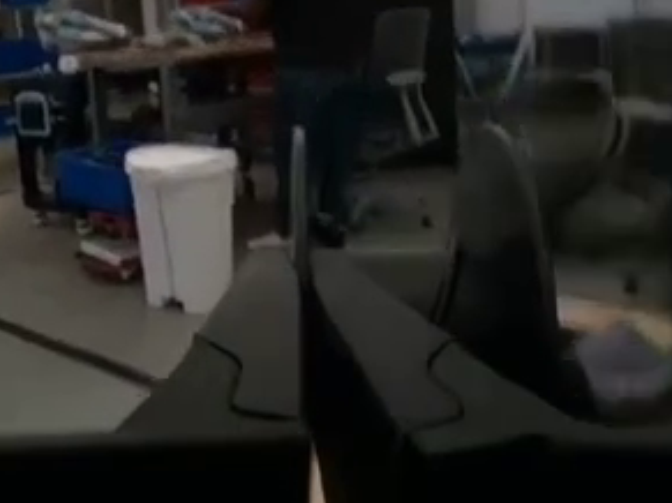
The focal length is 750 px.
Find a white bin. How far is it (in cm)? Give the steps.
Pixel: (178, 171)
Edges: (139, 229), (232, 229)
Size in pixels = 232 - 139 = 93 px
True size: about 34.9 cm
Distance from the camera = focal length * true size / size in pixels = 750 * 34.9 / 93 = 281.5 cm
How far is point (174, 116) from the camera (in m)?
3.587
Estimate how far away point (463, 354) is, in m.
0.074
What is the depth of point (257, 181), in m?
3.904
